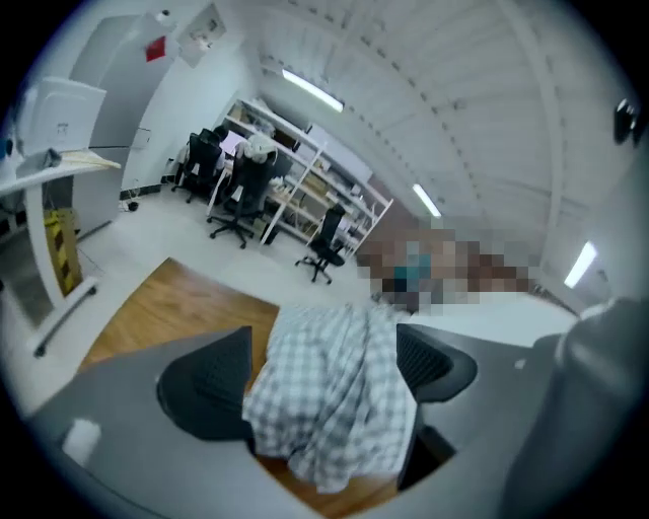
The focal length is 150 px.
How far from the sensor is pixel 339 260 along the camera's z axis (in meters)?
1.772

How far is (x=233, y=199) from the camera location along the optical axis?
3.761 feet

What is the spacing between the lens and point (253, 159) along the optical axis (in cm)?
101.5

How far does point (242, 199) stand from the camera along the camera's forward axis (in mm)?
1150

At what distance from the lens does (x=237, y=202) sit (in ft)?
3.783

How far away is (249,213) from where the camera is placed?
1.231 meters

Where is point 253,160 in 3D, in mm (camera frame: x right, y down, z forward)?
(-584, -768, 1025)

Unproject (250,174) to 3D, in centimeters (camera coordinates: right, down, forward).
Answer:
(-61.6, -67.3, 108.2)

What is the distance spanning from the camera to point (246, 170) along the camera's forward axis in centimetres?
105.8

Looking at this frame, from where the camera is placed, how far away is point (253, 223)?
1.621 metres

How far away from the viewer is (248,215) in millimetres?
1260
